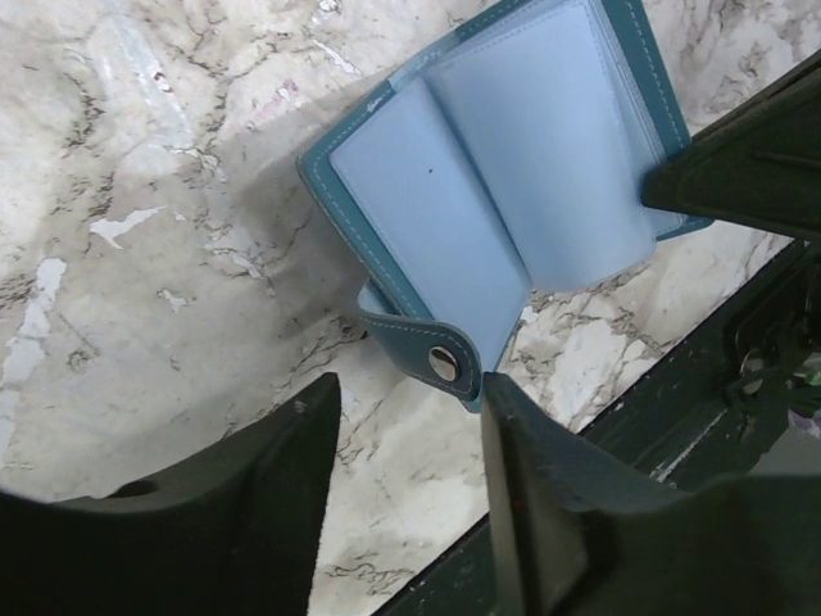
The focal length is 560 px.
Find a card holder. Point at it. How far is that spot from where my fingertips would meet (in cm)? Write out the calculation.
Where the fingertips would meet: pixel (410, 384), depth ≈ 14.9 cm
Card holder: pixel (479, 167), depth ≈ 19.5 cm
Ahead = object depth - fingertip depth = 19.5 - 14.9 = 4.6 cm
Right of the fingertips ≈ 2.2 cm
Down from the fingertips ≈ -7.0 cm
Total distance = sqrt(ahead^2 + right^2 + down^2) = sqrt(4.6^2 + 2.2^2 + (-7.0)^2) = 8.7 cm
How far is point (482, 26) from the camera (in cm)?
18.3
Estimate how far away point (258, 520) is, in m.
0.081
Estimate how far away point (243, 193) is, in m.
0.175
